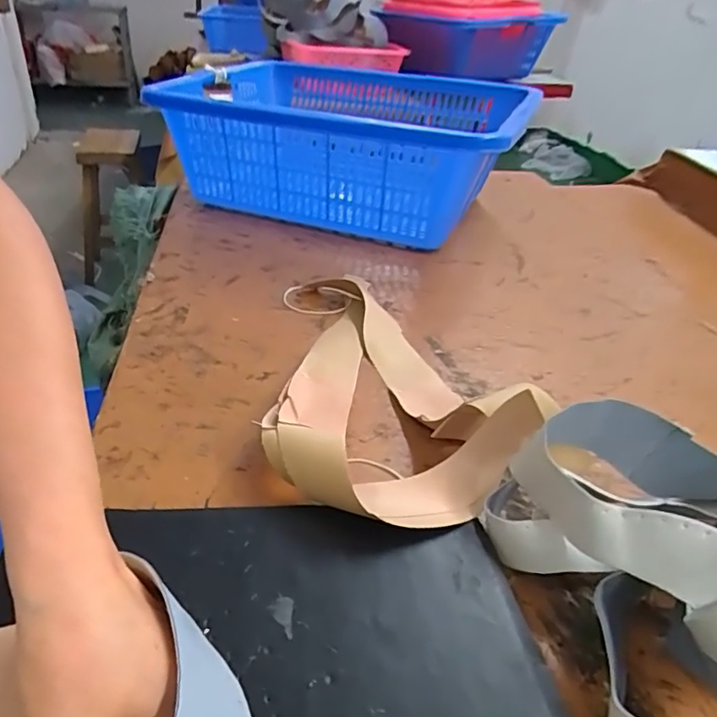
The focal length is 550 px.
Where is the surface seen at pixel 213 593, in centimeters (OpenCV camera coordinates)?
(-8.7, 14.0, 30.4)

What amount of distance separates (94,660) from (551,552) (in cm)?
27.2

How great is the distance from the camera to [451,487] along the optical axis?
1.302 feet

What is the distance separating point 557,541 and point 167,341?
0.404 metres

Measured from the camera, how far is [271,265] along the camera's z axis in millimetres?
727

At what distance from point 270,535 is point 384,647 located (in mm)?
98

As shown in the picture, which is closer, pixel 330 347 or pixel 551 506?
pixel 551 506

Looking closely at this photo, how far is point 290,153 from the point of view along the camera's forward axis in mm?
755

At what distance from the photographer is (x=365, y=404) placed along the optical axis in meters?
0.504

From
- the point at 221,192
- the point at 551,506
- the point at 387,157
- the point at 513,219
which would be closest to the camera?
the point at 551,506

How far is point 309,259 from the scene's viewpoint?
2.472 feet

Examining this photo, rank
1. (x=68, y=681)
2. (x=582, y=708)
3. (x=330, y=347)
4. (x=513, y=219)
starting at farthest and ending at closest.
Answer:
(x=513, y=219), (x=330, y=347), (x=582, y=708), (x=68, y=681)

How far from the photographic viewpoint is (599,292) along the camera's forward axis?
2.444 ft

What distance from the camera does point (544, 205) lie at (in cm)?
100.1

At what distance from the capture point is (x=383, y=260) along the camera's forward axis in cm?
77.7

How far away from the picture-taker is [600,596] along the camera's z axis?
1.046 feet

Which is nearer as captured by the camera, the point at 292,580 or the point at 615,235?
the point at 292,580

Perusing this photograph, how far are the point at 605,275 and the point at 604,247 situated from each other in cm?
8.1

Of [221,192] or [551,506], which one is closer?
[551,506]

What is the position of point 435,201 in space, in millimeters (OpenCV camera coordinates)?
(97, -208, 790)

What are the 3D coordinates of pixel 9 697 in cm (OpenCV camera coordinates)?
(-15.8, 15.3, 21.5)

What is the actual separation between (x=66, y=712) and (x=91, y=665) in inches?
0.67

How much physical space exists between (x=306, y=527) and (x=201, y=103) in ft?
1.974
